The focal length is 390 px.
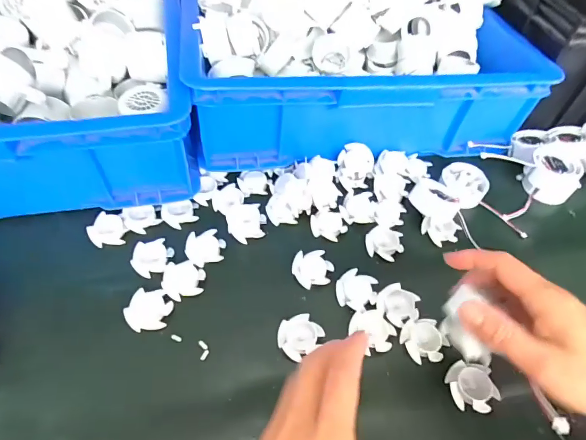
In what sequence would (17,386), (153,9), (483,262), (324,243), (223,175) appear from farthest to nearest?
(153,9)
(223,175)
(324,243)
(17,386)
(483,262)

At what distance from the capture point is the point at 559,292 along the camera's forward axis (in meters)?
0.25

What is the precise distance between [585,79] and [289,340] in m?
0.48

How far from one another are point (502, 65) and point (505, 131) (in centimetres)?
8.2

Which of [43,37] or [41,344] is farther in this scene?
[43,37]

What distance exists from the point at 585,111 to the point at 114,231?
2.016 ft

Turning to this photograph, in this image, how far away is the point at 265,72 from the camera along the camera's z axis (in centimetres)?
50.7

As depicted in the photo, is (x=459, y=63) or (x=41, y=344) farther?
(x=459, y=63)

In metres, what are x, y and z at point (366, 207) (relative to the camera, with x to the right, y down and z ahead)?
(0.085, -0.014, 0.444)

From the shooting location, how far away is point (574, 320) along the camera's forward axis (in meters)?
0.24

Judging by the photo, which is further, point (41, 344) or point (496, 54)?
point (496, 54)

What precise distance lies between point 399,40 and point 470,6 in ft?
0.32

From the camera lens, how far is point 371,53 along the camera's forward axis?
550 mm

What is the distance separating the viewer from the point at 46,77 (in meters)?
0.47

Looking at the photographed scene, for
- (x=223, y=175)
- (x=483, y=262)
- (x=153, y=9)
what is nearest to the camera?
(x=483, y=262)

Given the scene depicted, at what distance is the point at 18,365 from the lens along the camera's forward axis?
1.085ft

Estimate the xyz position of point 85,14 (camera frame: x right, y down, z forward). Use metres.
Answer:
(-0.282, -0.278, 0.525)

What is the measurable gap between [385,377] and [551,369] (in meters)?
0.14

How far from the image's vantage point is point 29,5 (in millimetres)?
501

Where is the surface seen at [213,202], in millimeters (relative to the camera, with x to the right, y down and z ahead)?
(-92, -21, 447)

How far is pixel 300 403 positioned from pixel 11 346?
27.8cm

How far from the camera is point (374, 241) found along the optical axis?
0.42 m

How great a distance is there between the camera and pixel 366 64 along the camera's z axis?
1.844ft
